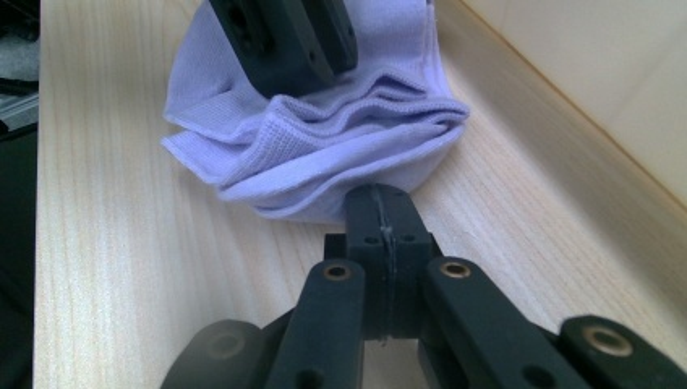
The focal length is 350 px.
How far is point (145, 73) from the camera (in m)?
0.16
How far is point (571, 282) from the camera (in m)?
0.10
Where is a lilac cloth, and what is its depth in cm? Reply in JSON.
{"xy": [284, 149], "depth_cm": 8.7}
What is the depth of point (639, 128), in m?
0.10
